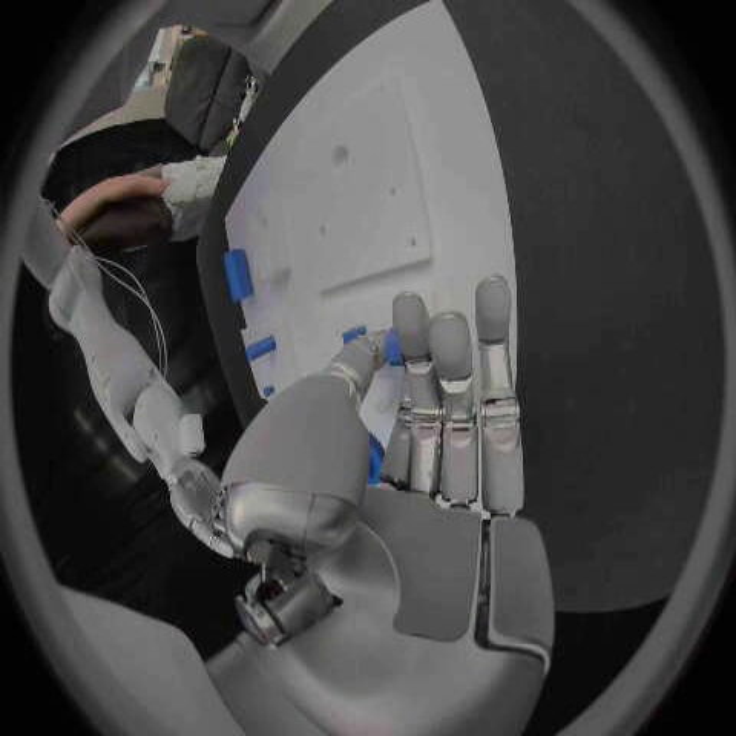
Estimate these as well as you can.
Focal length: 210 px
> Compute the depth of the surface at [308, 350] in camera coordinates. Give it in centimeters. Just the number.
22.6
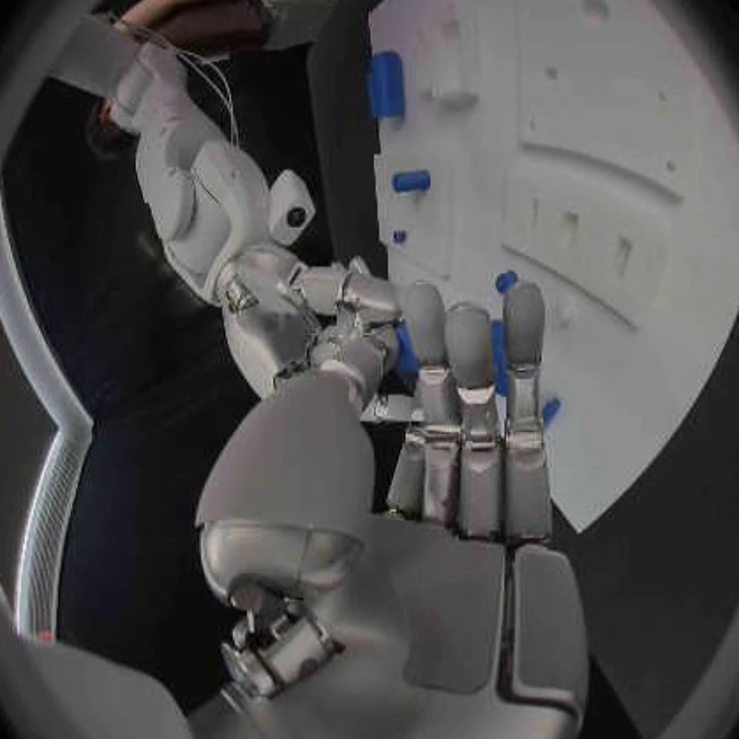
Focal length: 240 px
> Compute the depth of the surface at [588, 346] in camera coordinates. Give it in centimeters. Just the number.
12.5
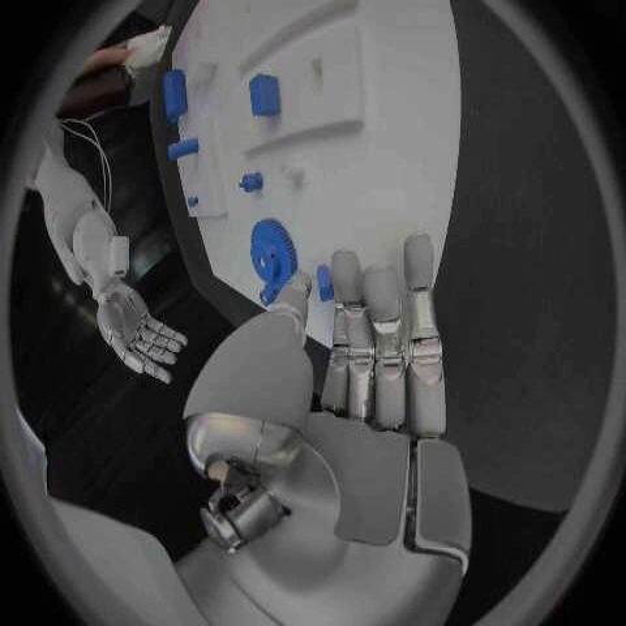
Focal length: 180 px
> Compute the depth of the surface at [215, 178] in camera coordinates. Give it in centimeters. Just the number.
17.0
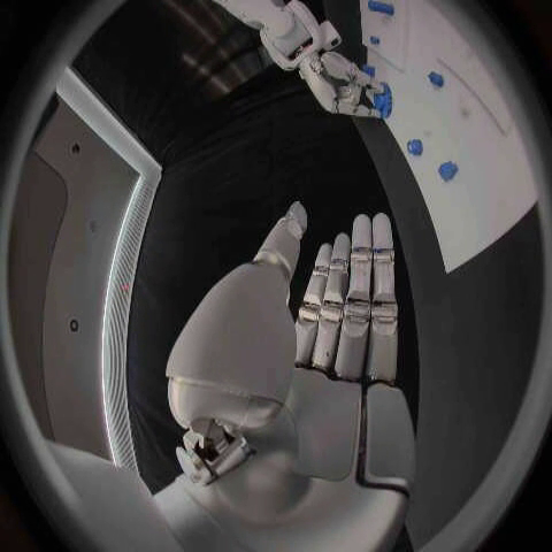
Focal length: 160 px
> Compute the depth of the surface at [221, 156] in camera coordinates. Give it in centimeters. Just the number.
104.4
